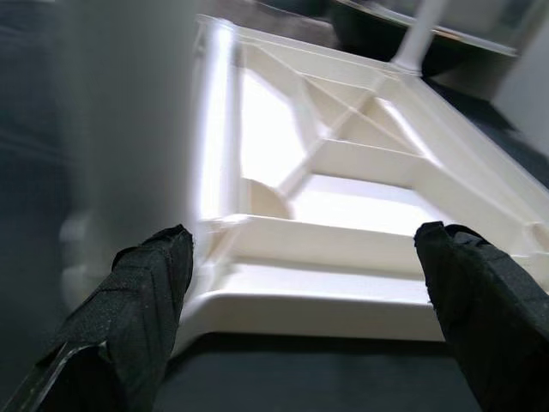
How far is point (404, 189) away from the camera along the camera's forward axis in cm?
29.3

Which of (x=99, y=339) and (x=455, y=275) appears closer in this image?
(x=99, y=339)

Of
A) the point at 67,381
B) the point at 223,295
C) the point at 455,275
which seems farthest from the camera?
the point at 223,295

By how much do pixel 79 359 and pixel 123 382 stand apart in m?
0.011

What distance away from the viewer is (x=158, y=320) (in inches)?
3.03

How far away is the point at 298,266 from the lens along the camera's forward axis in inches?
7.31

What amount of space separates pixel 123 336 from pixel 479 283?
0.238 feet

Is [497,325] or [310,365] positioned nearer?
[497,325]

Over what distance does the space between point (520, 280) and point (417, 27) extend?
48.9 centimetres

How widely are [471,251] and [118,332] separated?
75mm

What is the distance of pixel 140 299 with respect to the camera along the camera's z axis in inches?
2.68

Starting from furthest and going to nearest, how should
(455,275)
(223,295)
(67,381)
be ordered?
1. (223,295)
2. (455,275)
3. (67,381)

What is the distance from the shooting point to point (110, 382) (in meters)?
0.061

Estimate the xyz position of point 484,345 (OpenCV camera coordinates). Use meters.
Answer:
(0.044, 0.030, 0.072)

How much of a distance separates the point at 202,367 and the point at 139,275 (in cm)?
9.1

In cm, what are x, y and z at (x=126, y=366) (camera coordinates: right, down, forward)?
(-2.7, 3.0, 6.3)

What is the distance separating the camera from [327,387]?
15.4 cm

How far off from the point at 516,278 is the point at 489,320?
0.034ft

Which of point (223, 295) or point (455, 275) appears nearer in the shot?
point (455, 275)

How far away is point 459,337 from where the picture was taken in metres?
0.080

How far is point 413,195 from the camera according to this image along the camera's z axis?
0.287 metres

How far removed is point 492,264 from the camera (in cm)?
7.3

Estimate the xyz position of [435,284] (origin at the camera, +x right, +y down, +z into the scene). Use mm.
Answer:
(42, 22, 90)
